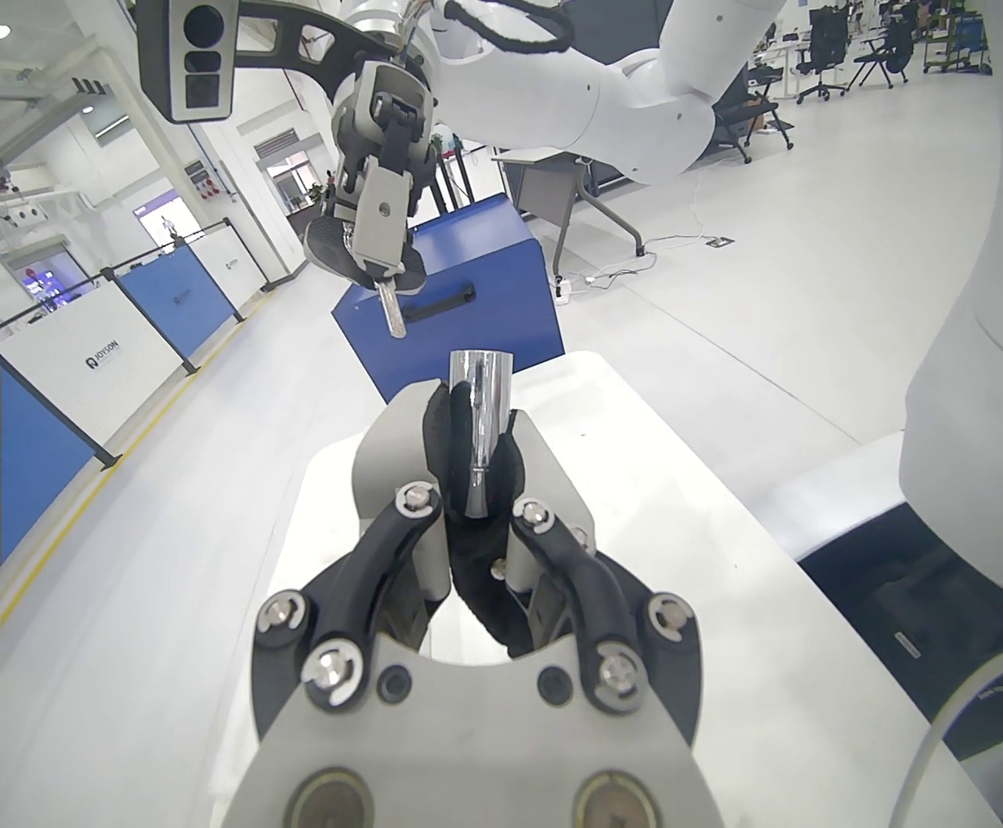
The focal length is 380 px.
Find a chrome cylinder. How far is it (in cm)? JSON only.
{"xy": [481, 424], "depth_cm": 12.0}
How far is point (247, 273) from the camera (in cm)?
524.5
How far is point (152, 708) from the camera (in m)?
1.09
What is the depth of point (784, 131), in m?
3.23
